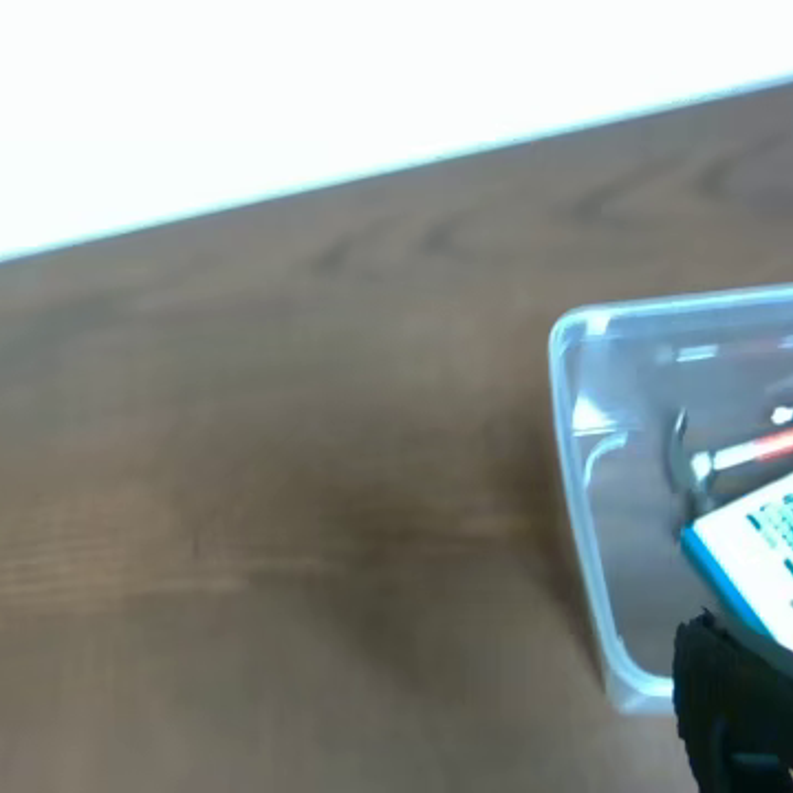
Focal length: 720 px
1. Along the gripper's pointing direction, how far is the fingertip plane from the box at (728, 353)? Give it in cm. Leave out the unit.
27.6
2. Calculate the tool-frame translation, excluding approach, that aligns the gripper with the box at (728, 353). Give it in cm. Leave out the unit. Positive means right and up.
+21.3, -7.2
